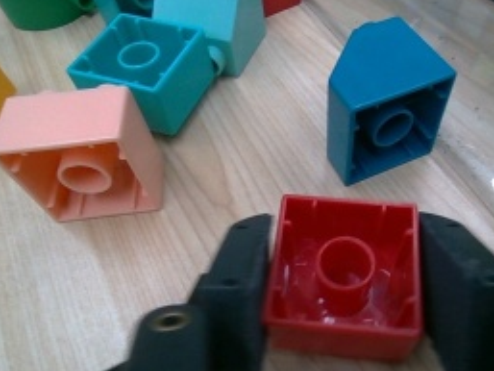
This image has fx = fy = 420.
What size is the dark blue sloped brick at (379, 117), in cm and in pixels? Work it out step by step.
Physical span ≈ 4.5 cm
Opposite edges: (360, 179), (409, 27)
Apparent span = √((409 − 360)² + (179 − 27)²) = 160 px
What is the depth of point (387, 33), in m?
0.118
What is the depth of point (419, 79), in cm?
10.7
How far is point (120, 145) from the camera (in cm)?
10.2
